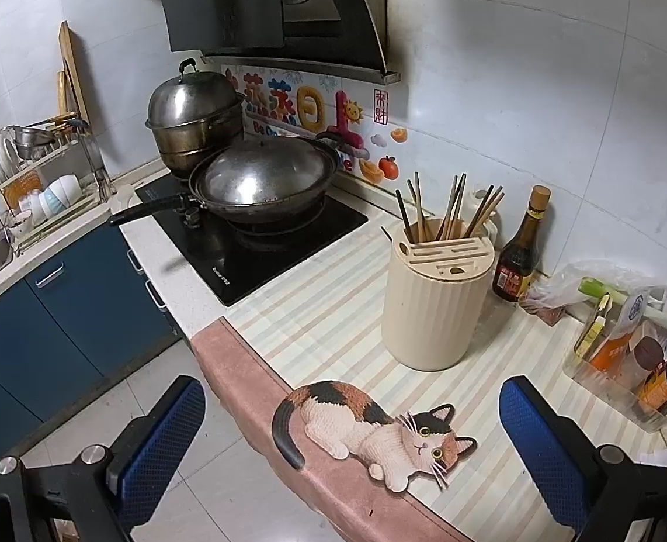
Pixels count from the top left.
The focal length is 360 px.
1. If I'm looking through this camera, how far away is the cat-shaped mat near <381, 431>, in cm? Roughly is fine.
48 centimeters
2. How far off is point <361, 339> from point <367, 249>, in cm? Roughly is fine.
24 centimeters
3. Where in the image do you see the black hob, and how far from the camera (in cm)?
<253, 244>, 80 centimeters
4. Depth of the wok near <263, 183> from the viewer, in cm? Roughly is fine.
71 centimeters
